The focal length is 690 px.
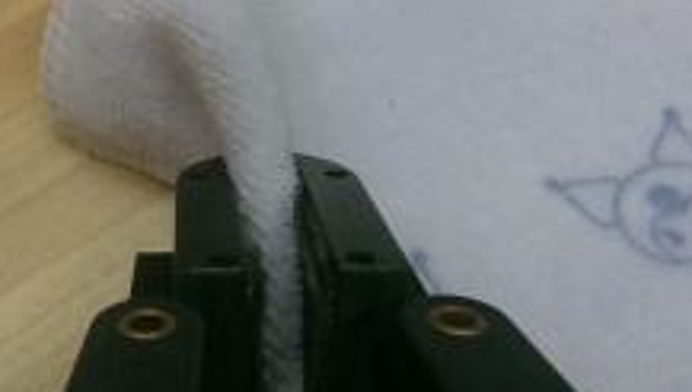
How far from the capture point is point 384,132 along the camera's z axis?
0.12m

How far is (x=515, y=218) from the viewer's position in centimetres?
11.4

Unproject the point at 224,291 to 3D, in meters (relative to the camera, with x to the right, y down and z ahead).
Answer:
(-0.014, 0.011, 0.078)

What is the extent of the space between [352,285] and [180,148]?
4.0 centimetres

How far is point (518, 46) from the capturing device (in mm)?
132

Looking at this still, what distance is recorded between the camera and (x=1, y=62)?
123 mm

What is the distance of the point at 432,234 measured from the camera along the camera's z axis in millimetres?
110

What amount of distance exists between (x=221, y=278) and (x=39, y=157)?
58mm

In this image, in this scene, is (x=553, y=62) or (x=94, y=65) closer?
(x=94, y=65)

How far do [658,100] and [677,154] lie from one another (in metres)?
0.01

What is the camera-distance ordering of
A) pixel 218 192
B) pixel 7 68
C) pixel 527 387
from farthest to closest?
pixel 7 68, pixel 218 192, pixel 527 387

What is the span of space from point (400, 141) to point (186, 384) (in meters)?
0.07

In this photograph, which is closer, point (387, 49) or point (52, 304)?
point (52, 304)

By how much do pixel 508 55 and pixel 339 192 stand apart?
0.166ft

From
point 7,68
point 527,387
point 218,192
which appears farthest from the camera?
point 7,68

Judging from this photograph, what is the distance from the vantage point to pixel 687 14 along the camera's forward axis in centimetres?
14.3

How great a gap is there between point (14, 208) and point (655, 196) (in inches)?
4.15

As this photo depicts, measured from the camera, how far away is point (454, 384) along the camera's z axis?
6.7 centimetres

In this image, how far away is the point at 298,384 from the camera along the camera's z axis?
0.09 metres

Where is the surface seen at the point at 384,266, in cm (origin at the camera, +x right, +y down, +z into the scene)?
(0.4, 0.8, 8.0)

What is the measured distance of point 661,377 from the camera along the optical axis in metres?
0.11

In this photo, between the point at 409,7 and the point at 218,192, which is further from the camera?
the point at 409,7

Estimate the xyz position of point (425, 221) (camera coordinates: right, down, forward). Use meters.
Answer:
(0.012, 0.004, 0.111)
